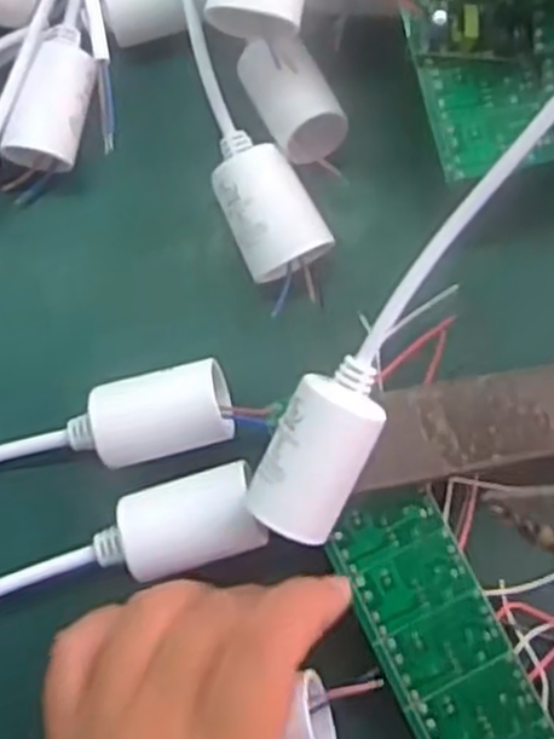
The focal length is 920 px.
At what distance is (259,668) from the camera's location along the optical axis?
0.26 meters

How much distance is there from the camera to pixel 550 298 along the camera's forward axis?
0.34m

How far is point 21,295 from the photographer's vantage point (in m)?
0.35

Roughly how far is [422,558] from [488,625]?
0.092 feet

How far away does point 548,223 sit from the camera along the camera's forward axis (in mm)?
335

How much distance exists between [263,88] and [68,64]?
0.238 feet

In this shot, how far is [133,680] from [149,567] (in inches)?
1.52

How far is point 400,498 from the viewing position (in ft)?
1.02

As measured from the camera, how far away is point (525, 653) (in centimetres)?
30.8

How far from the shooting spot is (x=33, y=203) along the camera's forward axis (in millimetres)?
352

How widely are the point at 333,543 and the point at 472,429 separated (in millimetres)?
58

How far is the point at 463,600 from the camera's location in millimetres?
305

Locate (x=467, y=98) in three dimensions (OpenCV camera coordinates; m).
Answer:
(0.065, -0.093, 0.301)

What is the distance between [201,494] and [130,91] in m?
0.15

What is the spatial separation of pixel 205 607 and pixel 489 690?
9.3 centimetres

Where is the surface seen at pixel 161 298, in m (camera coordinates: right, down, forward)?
(-0.043, -0.028, 0.345)

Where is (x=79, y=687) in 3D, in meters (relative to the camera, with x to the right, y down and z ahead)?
(-0.056, 0.088, 0.281)

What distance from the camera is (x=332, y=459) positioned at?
0.28 metres
